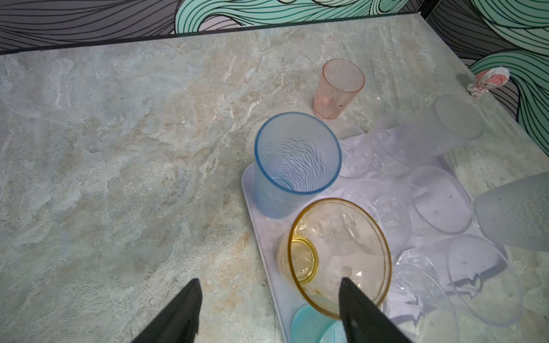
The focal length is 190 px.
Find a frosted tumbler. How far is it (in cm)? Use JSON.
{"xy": [309, 142], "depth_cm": 21.7}
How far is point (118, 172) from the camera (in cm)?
29.6
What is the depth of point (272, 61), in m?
0.43
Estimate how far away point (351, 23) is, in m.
0.53
